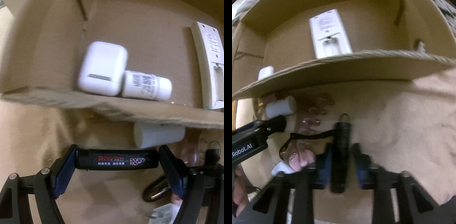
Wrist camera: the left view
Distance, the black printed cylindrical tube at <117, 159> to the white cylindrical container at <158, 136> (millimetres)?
41 mm
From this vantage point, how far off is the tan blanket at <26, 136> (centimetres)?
11.6 cm
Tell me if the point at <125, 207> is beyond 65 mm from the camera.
yes
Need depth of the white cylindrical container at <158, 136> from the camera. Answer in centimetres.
10.3 cm
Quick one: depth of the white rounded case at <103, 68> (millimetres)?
110 mm
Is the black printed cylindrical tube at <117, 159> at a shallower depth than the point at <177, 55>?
yes
